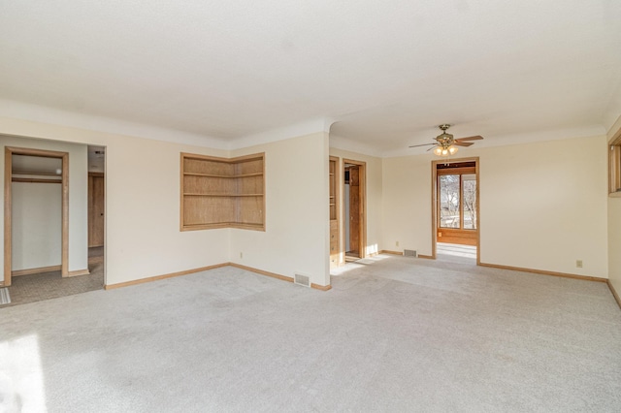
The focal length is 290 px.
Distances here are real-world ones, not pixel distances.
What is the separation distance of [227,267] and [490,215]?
512 centimetres

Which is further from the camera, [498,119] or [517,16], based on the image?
[498,119]

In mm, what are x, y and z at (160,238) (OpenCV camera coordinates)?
(-2458, 517, 4777)

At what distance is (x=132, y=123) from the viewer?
172 inches

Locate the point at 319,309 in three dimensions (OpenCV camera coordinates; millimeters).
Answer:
(107, 1204, 3395)

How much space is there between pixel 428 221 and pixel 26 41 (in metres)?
6.48

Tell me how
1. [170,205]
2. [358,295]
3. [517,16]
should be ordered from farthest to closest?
[170,205] > [358,295] > [517,16]

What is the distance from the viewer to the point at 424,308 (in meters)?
3.41

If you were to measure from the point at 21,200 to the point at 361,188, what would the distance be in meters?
6.27

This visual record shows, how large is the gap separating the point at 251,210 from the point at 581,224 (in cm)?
561

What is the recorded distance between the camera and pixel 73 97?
129 inches

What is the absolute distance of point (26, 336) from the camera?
271cm

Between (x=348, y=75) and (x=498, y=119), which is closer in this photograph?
(x=348, y=75)

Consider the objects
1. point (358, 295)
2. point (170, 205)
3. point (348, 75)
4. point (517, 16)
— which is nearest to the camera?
point (517, 16)

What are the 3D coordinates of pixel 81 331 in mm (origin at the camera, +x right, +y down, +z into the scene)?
(-2237, 1215, 2840)

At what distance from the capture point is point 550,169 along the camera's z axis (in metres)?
4.98

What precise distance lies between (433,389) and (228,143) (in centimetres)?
506

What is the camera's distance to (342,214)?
18.9ft

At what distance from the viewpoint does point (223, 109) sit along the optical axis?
372cm

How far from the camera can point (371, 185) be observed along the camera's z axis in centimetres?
663

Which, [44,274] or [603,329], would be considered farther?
[44,274]

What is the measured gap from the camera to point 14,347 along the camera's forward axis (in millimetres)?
2520

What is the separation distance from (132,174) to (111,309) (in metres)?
2.04
